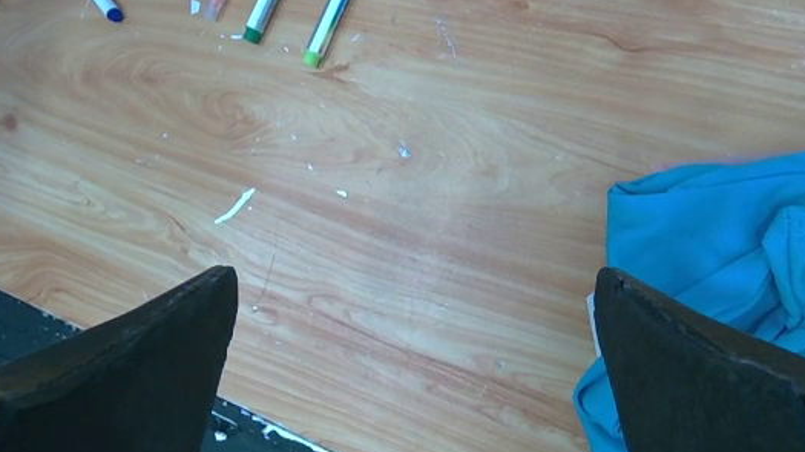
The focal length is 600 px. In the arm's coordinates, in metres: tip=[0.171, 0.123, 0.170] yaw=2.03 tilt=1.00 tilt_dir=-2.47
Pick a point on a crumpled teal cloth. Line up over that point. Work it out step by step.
Crumpled teal cloth: at (761, 252)
Where the gripper would land: (505, 271)
Gap right in the picture ≈ 0.110 m
Gap up in the picture ≈ 0.009 m
Picture right, in the arm's axes = (cos(yaw), sin(yaw)) = (cos(2.03), sin(2.03)) = (-0.443, 0.896)
Picture up, in the arm's axes = (-sin(yaw), cos(yaw)) = (-0.896, -0.443)
Move = gap right · picture right + gap up · picture up = 0.110 · (-0.443, 0.896) + 0.009 · (-0.896, -0.443) = (-0.057, 0.095) m
Target = tip + move = (0.171, 0.123) + (-0.057, 0.095) = (0.114, 0.218) m
Distance to move = √((-0.057)² + 0.095²) = 0.111 m
Lined up already (within 0.02 m)? 0.111 ≥ 0.02, so no
